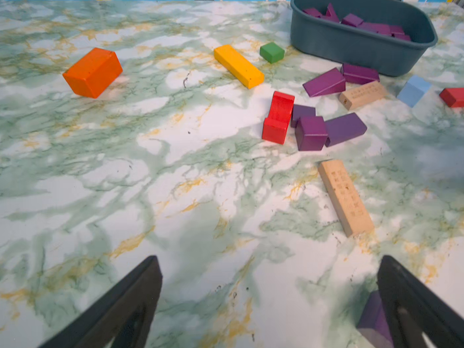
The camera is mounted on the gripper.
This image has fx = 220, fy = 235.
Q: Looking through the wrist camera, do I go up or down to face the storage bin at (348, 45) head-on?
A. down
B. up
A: B
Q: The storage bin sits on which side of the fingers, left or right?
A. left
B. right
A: B
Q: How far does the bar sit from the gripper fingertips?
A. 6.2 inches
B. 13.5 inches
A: B
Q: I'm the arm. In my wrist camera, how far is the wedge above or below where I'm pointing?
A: Up: 0.4 inches.
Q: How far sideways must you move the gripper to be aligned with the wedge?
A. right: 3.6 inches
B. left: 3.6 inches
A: A
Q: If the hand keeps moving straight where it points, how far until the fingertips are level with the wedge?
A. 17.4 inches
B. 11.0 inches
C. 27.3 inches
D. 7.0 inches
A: B
